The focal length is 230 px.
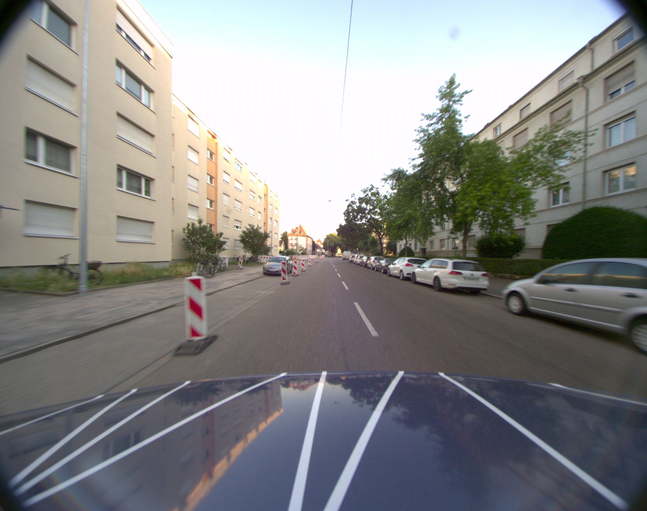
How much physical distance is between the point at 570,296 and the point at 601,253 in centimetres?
914

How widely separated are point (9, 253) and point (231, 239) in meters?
21.8

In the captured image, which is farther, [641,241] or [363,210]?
[363,210]

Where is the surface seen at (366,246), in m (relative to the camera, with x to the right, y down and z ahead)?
(10.23, -2.86, 55.80)

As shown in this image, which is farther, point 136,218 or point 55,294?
point 136,218

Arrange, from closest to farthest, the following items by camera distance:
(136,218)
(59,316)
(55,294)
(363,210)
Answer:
(59,316)
(55,294)
(136,218)
(363,210)

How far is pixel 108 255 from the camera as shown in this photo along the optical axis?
11746 mm

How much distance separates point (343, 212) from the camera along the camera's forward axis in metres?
42.5

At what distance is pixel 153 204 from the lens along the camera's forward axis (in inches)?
567

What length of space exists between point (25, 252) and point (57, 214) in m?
1.97

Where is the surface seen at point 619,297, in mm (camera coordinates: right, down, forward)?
(4873, 645, 3753)

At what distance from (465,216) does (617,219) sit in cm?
598

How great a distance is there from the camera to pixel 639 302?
350 cm

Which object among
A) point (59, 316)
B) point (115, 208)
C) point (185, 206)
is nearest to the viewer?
point (59, 316)

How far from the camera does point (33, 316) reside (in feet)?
18.5

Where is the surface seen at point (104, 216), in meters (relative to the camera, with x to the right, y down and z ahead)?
(-11.14, -2.08, 11.49)

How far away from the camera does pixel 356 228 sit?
36779mm

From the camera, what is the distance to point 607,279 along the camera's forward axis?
13.1ft

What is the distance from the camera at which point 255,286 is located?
40.5 ft

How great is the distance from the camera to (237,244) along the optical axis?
32.0 meters

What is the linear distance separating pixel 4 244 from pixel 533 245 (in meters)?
31.7

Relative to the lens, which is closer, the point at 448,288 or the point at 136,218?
the point at 448,288

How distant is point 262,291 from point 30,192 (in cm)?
953
